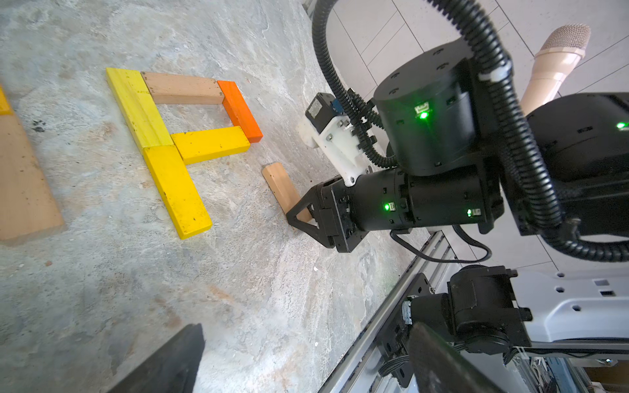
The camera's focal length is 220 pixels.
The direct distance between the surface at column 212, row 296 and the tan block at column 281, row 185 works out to 149 mm.
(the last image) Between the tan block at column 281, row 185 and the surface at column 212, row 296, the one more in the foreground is the surface at column 212, row 296.
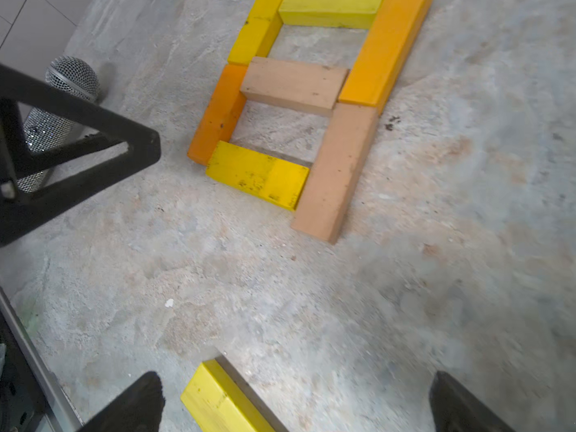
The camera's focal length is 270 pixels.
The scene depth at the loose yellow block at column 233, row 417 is 171 mm.
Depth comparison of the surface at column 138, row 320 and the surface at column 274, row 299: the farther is the surface at column 138, row 320.
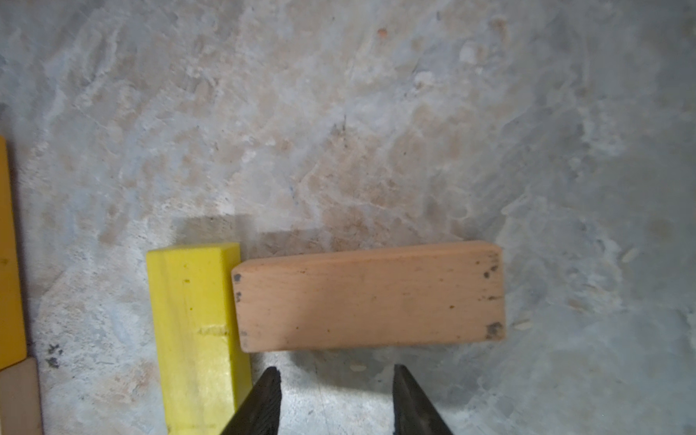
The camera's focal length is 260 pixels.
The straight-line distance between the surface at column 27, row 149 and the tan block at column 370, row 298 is 158 mm.
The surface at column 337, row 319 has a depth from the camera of 89 mm.
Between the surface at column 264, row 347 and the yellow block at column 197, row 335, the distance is 25 mm.
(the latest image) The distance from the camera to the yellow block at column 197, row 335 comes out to 91 mm.
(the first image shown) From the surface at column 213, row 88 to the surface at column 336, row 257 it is 278 mm.
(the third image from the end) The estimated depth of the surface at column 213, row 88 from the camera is 293 mm.
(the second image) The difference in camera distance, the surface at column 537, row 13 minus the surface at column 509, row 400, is 44 mm.
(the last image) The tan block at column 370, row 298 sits 88 mm from the camera.
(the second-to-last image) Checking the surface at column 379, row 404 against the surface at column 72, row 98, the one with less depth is the surface at column 72, row 98.
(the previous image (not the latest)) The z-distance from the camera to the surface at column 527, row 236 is 147 mm.
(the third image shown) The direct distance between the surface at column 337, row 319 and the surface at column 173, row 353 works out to 63 mm.
